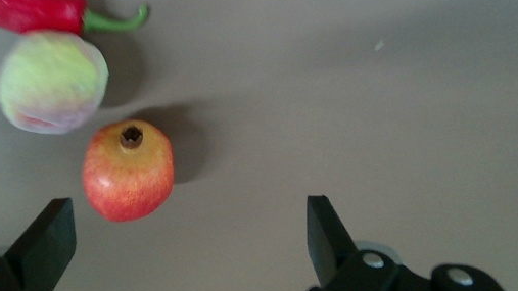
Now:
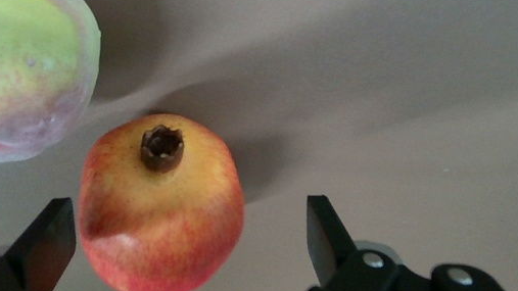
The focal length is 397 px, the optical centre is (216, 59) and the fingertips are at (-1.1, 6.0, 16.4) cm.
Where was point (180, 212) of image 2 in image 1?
[135, 170]
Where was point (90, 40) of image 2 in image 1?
[102, 78]
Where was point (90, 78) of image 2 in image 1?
[100, 96]
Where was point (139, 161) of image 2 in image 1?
[118, 142]
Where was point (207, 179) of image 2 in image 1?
[152, 156]
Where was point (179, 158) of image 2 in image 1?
[139, 143]
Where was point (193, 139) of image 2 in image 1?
[149, 135]
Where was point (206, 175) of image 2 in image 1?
[152, 154]
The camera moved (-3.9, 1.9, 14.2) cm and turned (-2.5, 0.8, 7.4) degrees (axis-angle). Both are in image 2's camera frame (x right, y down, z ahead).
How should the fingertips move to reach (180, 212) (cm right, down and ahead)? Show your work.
Match in image 1: (135, 170)
Lens distortion: small
Corrected for the turn = (135, 170) rotated by (2.5, -0.8, -7.4) degrees = (144, 162)
Parallax in y = 162 - 212 = -50 px
Pixels from centre = 162 - 59 = 103 px
Depth = (focal length · move down - pixels from centre · move ahead) / parallax = (397 · 1.9 - 103 · 14.2) / (-50) = (754.3 - 1462.6) / (-50) = -708.3 / (-50) = 14.2 cm
Right of the camera = (x - centre x) · depth / focal length = (180 - 216) · 14.2 / 397 = -1.3 cm
Down from the camera = (y - centre y) · depth / focal length = (212 - 59) · 14.2 / 397 = 5.5 cm
From the fingertips = (right, down, depth) - fingertips = (-1.3, 5.5, 14.2) - (-1.1, 6.0, 16.4) = (-0.2, -0.5, -2.2) cm
Between the fingers? yes
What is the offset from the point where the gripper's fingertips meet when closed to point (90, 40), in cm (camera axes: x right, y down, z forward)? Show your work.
Match in image 1: (102, 78)
Lens distortion: small
Corrected for the turn = (102, 78) rotated by (2.5, -0.8, -7.4) degrees = (99, 76)
Parallax in y = 76 - 40 = 36 px
Pixels from centre = 76 - 59 = 17 px
Depth = (focal length · move down - pixels from centre · move ahead) / parallax = (397 · 1.9 - 17 · 14.2) / 36 = (754.3 - 241.4) / 36 = 512.9 / 36 = 14.2 cm
Right of the camera = (x - centre x) · depth / focal length = (90 - 216) · 14.2 / 397 = -4.5 cm
Down from the camera = (y - centre y) · depth / focal length = (40 - 59) · 14.2 / 397 = -0.7 cm
From the fingertips = (right, down, depth) - fingertips = (-4.5, -0.7, 14.2) - (-1.1, 6.0, 16.4) = (-3.4, -6.7, -2.2) cm
Between the fingers? no
